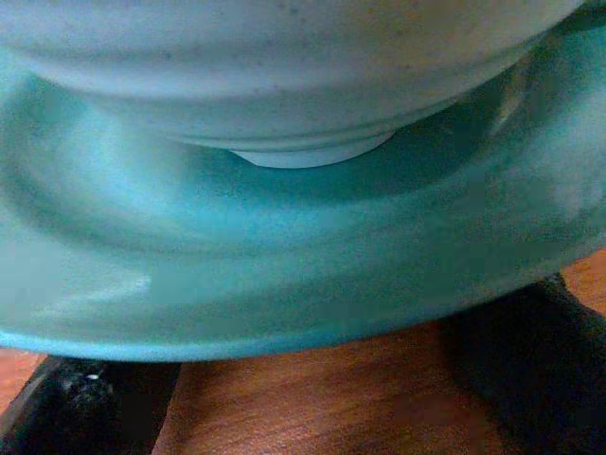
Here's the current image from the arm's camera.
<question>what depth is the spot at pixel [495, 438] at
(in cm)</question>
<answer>8 centimeters</answer>
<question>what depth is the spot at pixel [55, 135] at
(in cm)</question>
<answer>13 centimeters</answer>
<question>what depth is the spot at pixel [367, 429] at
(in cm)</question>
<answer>9 centimeters</answer>
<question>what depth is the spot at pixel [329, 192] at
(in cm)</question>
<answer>9 centimeters</answer>
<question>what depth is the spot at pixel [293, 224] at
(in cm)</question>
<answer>9 centimeters</answer>
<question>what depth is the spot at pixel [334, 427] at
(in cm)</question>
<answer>9 centimeters</answer>
